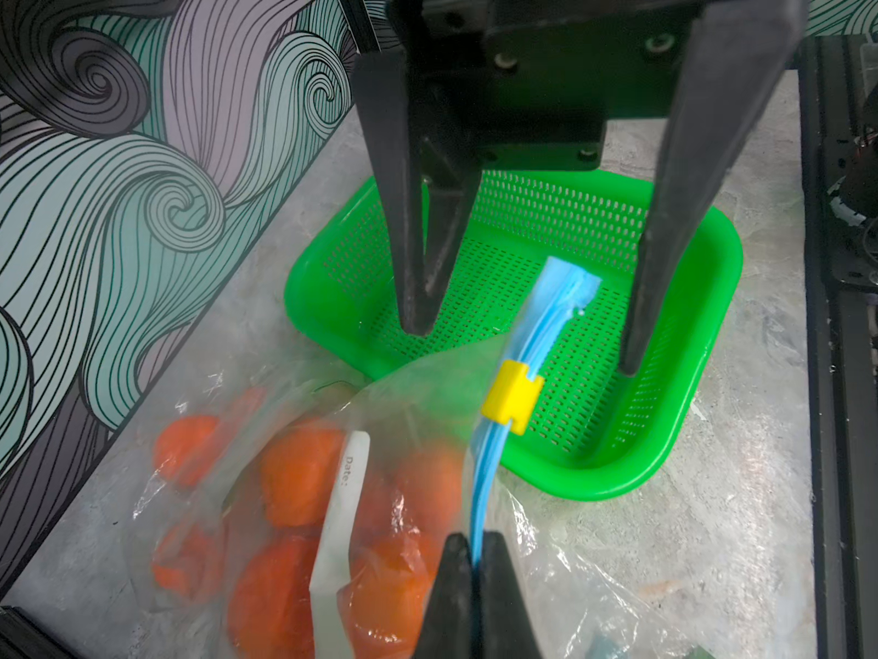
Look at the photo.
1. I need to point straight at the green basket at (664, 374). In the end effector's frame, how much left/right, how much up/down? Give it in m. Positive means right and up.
+0.142, -0.057
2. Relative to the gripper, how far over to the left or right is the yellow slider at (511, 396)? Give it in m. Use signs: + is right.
+0.009
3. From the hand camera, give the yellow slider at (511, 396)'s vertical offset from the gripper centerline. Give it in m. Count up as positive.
+0.040
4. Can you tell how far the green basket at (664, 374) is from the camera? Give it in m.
0.270
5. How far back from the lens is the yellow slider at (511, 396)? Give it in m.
0.081
